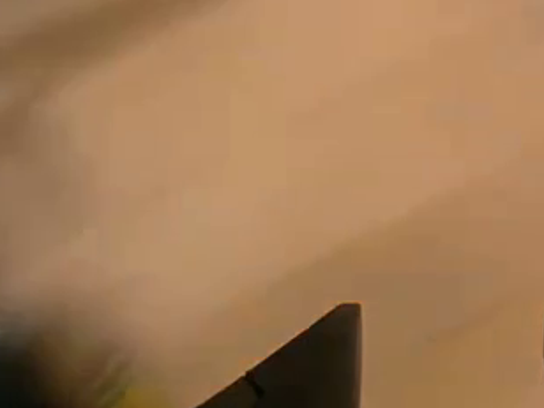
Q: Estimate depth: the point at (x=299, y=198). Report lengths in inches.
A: 8.1 in.
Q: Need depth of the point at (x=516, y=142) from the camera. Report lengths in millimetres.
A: 201 mm.
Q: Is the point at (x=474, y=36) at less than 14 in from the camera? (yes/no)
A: Yes.
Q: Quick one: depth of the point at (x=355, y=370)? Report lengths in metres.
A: 0.094 m.
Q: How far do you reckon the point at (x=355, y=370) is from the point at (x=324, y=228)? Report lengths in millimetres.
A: 114 mm.
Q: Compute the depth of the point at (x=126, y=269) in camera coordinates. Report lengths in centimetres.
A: 21.1 cm.
